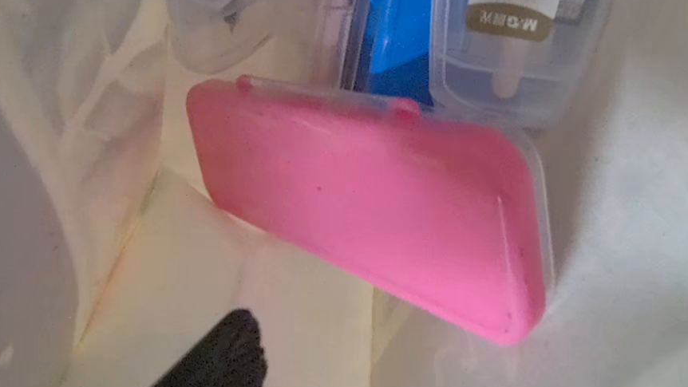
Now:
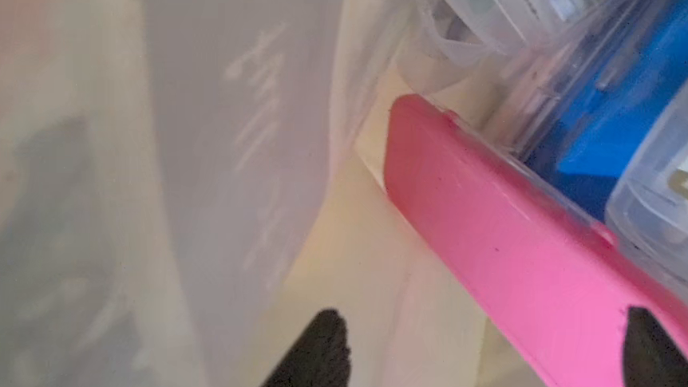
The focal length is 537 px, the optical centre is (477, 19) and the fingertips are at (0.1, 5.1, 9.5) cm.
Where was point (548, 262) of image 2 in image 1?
[368, 169]
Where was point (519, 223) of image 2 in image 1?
[327, 142]
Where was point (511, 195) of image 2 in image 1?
[311, 119]
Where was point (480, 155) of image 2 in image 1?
[279, 101]
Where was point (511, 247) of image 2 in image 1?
[330, 176]
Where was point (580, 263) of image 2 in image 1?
[396, 150]
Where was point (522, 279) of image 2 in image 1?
[352, 204]
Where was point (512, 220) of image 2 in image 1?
[320, 145]
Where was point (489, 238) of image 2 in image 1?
[308, 179]
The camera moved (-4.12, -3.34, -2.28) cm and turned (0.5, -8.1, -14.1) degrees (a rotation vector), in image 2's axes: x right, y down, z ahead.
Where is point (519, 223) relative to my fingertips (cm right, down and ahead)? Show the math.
Same point in image 1: (327, 142)
Lens distortion: small
Corrected for the turn = (327, 142) rotated by (-0.5, 8.1, 14.1) degrees = (380, 113)
Shift in x = 380 - 519 = -139 px
Pixels from centre = 380 - 477 = -97 px
Depth = (focal length · move right - pixels from centre · move ahead) / shift = (537 · (-4.12) - (-97) · (-2.28)) / (-139) = (-2212.44 - 221.16) / (-139) = -2433.6 / (-139) = 17.5 cm
Right of the camera ≈ 1.4 cm
Down from the camera ≈ 6.2 cm
From the fingertips = (right, down, depth) - fingertips = (1.4, 6.2, 17.5) - (0.1, 5.1, 9.5) = (1.3, 1.1, 8.0) cm
Between the fingers? no
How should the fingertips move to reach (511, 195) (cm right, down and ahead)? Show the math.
Same point in image 1: (311, 119)
Lens distortion: small
Corrected for the turn = (311, 119) rotated by (-0.5, 8.1, 14.1) degrees = (371, 87)
Shift in x = 371 - 511 = -140 px
Pixels from centre = 371 - 477 = -106 px
Depth = (focal length · move right - pixels from centre · move ahead) / shift = (537 · (-4.12) - (-106) · (-2.28)) / (-140) = (-2212.44 - 241.68) / (-140) = -2454.12 / (-140) = 17.5 cm
Right of the camera ≈ 1.1 cm
Down from the camera ≈ 5.3 cm
From the fingertips = (right, down, depth) - fingertips = (1.1, 5.3, 17.5) - (0.1, 5.1, 9.5) = (1.0, 0.2, 8.0) cm
Between the fingers? no
